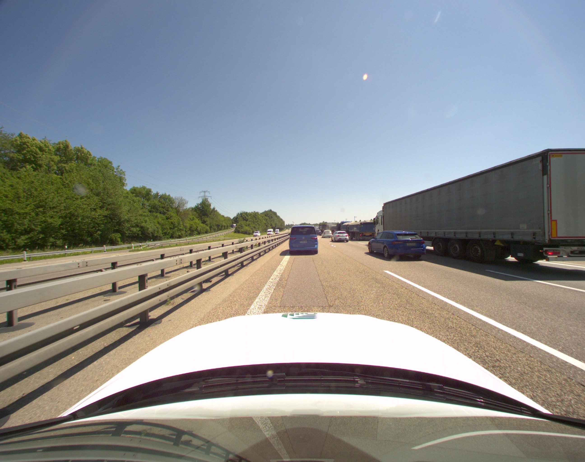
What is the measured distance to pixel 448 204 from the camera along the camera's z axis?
37.9ft

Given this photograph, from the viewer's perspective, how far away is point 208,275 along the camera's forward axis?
5.44m

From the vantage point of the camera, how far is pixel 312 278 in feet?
22.4

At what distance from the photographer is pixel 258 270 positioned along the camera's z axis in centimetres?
852

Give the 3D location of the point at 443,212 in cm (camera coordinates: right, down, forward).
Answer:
(794, -94, 1180)

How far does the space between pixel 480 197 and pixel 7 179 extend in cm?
5103

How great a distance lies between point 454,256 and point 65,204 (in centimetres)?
4412

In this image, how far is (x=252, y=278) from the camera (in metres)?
6.99

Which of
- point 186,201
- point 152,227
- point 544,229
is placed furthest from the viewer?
point 186,201

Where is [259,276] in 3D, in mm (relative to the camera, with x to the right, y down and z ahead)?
(-1259, 1557, 7460)

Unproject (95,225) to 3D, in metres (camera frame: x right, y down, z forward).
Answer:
(-33.13, -0.76, 36.12)

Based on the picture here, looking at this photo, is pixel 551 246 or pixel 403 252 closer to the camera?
pixel 551 246

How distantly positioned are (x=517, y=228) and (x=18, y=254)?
144 ft

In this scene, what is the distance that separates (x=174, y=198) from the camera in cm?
7369

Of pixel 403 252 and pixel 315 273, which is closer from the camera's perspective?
pixel 315 273

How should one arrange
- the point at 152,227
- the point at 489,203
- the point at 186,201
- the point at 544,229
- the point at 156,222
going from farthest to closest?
the point at 186,201
the point at 156,222
the point at 152,227
the point at 489,203
the point at 544,229

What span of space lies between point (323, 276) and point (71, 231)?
44682mm

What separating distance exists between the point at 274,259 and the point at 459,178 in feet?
32.9

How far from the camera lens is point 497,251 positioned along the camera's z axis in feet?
29.8

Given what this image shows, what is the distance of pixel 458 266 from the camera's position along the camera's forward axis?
8683 millimetres

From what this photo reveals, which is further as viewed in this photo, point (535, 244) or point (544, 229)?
point (535, 244)

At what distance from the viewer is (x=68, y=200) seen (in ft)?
101

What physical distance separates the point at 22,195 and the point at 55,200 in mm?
3027
